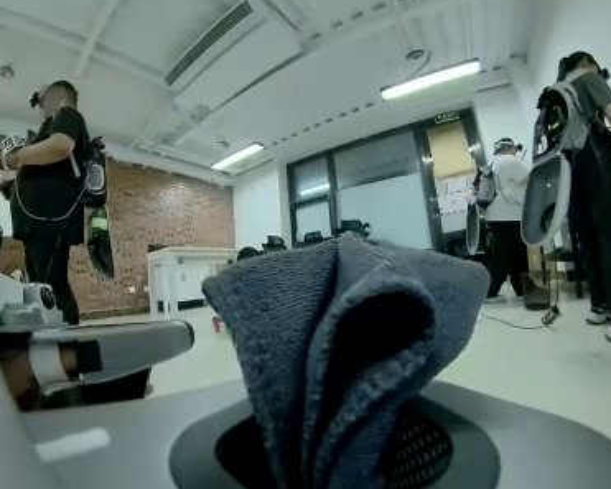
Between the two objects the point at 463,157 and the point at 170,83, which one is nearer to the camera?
the point at 170,83

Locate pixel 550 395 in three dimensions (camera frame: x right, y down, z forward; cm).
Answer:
(67.1, 43.5, 42.9)

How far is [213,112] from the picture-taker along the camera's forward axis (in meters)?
3.116

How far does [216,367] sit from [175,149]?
4.006 metres

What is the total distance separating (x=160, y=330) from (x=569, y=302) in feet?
7.077

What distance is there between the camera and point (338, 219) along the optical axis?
13.838 feet

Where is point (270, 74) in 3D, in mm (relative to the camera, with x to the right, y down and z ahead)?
(-437, -1906, 2530)

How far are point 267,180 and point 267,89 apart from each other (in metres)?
1.910

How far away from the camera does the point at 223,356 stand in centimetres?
137.8

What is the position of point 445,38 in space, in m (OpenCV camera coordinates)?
(1.512, -2.399, 2.092)

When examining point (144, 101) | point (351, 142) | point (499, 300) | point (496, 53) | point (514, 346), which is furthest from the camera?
point (351, 142)

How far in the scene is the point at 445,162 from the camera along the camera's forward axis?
10.282 feet

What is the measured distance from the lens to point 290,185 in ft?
16.038

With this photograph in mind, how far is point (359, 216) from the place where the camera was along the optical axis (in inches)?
156.33

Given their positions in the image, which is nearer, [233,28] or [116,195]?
[233,28]

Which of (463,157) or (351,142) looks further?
(351,142)

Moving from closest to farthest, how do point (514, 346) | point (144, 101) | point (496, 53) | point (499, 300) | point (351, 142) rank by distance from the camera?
1. point (514, 346)
2. point (499, 300)
3. point (496, 53)
4. point (144, 101)
5. point (351, 142)

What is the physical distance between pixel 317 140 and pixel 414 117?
1722 mm

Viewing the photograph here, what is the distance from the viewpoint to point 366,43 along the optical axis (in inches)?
91.66

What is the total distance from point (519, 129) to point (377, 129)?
2.163 meters

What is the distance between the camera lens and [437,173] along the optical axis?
126.41 inches

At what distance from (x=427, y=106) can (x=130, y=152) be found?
15.539ft

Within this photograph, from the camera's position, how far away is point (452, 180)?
3071 millimetres
